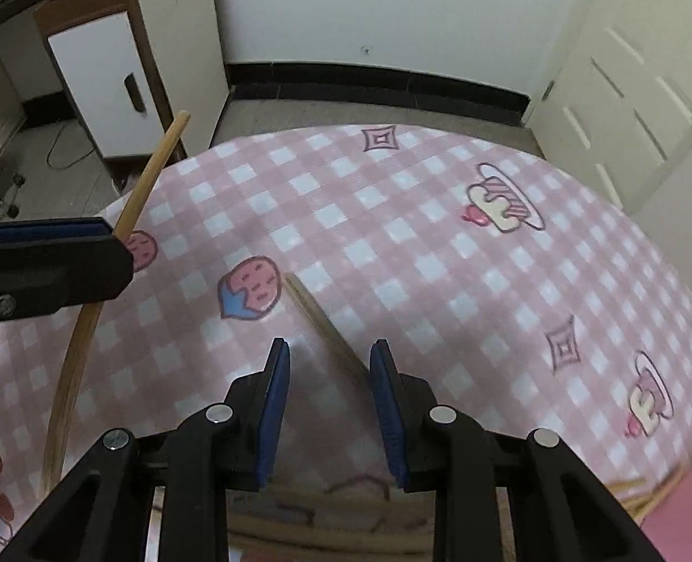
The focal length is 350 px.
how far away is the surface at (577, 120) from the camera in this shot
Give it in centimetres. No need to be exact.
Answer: 100 cm
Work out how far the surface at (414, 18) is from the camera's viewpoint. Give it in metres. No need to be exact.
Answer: 1.02 m
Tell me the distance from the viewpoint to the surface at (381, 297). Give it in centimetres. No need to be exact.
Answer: 15 cm
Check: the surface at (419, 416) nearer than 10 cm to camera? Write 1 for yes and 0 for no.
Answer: 1
